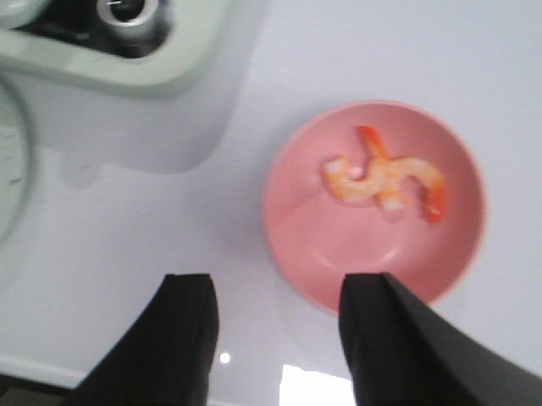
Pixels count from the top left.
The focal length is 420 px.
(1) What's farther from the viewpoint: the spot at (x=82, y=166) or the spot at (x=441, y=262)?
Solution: spot at (x=82, y=166)
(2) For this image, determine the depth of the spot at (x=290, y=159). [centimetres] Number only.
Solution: 26.1
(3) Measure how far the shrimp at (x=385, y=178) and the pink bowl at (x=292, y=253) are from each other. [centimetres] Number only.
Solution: 8.6
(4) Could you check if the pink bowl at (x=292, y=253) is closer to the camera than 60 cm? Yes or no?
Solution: Yes.
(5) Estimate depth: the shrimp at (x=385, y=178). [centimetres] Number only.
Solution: 29.5
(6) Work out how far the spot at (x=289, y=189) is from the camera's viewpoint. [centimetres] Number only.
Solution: 27.9
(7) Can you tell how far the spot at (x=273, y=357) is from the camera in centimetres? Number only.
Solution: 29.2
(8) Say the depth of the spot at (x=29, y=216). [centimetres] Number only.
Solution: 30.3
